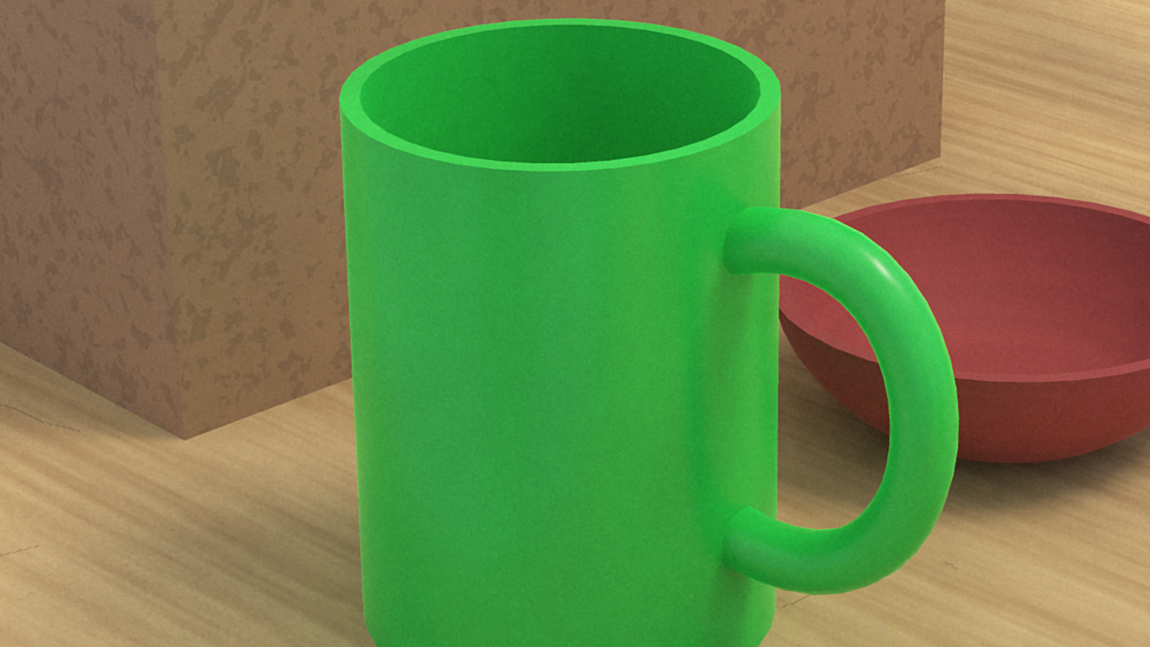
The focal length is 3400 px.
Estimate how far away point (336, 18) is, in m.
0.60
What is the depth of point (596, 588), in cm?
51.2
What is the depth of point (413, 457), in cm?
51.3
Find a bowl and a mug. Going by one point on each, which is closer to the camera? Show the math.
Bowl: pixel (1004, 319), depth ≈ 63.3 cm
Mug: pixel (600, 344), depth ≈ 49.6 cm
Depths: 49.6 < 63.3
Answer: mug
